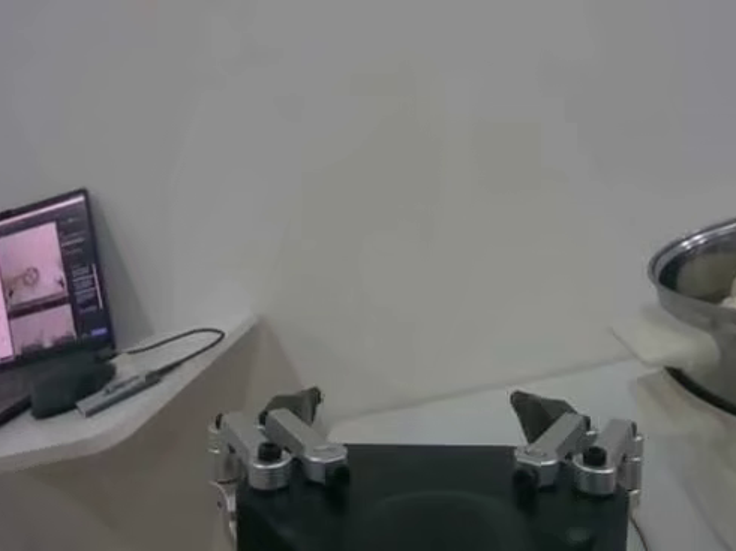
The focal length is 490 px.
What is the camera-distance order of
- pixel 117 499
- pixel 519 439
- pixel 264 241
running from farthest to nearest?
pixel 117 499, pixel 264 241, pixel 519 439

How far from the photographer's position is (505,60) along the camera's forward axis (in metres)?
0.642

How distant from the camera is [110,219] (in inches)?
31.42

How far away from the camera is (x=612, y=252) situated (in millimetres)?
662

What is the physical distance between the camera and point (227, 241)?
0.768m

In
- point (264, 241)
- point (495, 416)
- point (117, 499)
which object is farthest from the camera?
point (117, 499)

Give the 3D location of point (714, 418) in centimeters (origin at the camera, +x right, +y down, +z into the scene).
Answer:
(23.7, 9.8, 32.0)

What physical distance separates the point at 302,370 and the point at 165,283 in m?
0.257

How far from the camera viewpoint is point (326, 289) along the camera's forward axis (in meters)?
0.753

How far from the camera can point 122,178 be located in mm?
780

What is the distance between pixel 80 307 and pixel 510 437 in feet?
2.160

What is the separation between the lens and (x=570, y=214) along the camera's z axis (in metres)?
0.663

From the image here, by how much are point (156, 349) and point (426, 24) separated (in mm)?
568

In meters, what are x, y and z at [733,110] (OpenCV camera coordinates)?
(0.467, -0.212, 0.596)

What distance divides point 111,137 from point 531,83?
62.1 cm

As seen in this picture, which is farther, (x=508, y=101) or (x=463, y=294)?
(x=463, y=294)

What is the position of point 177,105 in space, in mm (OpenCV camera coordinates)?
(-278, -250, 741)

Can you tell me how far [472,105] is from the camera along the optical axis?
66.1 cm

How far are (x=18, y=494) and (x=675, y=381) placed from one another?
3.689ft

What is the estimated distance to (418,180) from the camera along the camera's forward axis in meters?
0.695

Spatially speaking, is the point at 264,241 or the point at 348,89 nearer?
the point at 348,89

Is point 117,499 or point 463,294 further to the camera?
point 117,499

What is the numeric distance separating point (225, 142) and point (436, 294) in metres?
0.382
